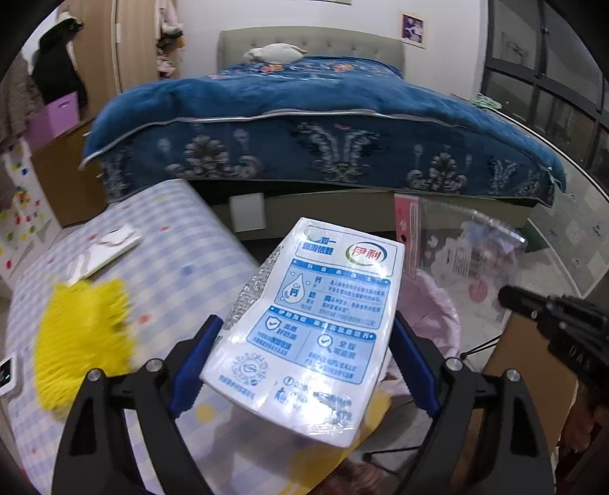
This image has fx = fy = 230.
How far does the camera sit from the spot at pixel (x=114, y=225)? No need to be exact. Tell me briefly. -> About 283mm.
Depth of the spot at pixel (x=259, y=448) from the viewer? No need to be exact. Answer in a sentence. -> It's 119mm away.
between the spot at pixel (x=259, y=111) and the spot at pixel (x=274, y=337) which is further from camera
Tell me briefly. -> Farther: the spot at pixel (x=259, y=111)
